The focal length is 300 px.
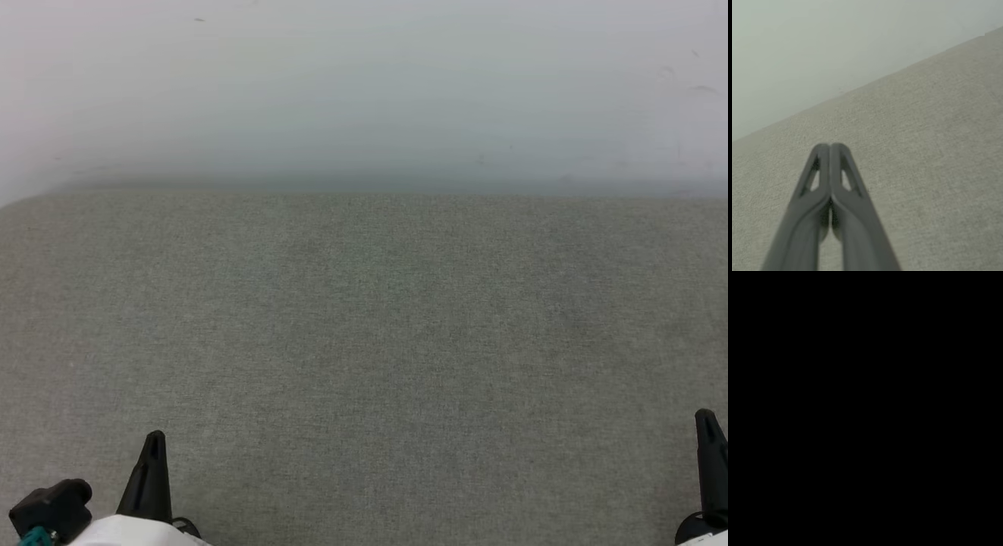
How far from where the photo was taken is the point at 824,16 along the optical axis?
572 mm

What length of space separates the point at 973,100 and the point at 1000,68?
0.06 metres

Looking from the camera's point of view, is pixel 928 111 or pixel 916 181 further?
pixel 928 111

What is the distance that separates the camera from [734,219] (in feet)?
1.01

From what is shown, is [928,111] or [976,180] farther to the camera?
[928,111]

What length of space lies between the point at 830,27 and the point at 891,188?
16.78 inches

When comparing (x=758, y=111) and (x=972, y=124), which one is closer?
(x=972, y=124)

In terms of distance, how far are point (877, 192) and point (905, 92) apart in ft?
0.56

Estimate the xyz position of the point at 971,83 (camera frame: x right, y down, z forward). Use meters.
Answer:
(0.112, -0.057, 0.341)

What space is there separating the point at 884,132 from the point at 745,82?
44.1 centimetres

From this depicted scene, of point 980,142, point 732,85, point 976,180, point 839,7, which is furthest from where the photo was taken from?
point 732,85

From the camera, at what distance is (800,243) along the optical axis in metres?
0.07

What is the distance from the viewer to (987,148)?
0.26 m

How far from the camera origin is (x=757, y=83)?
0.64m

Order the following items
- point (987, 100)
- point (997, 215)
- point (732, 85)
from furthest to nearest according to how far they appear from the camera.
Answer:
point (732, 85)
point (987, 100)
point (997, 215)

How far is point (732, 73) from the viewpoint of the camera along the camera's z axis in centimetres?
62.4

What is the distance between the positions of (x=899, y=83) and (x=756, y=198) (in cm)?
24.2

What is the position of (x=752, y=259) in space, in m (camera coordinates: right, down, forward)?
(-0.103, 0.111, 0.254)

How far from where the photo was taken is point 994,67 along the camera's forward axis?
349 mm

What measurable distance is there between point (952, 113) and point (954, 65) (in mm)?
110

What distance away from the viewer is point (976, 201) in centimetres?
22.2

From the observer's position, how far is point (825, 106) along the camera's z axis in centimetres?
46.3

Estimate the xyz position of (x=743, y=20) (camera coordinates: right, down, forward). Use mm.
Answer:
(-249, -233, 567)
